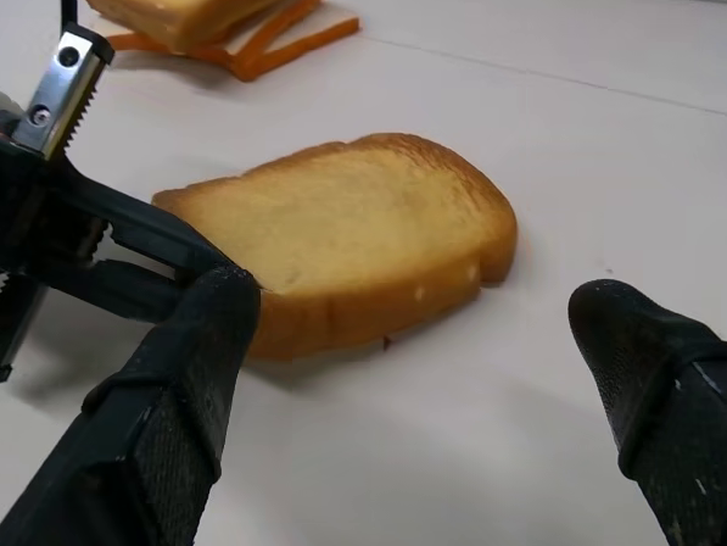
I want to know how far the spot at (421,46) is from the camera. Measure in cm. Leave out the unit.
33.6
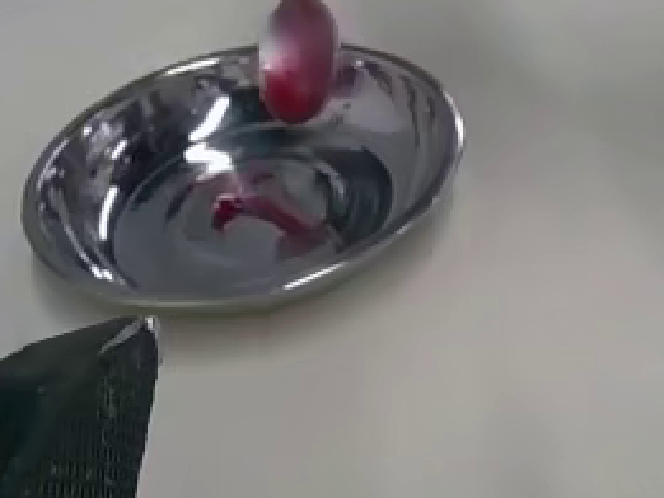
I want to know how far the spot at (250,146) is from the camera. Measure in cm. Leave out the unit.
34.8
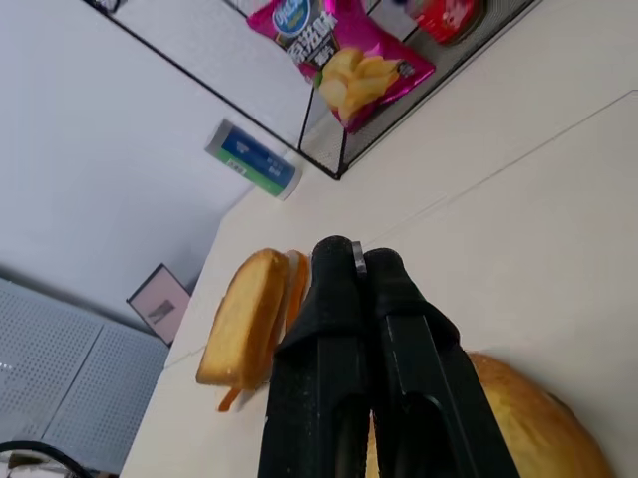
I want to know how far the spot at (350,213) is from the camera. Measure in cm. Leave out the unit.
41.9
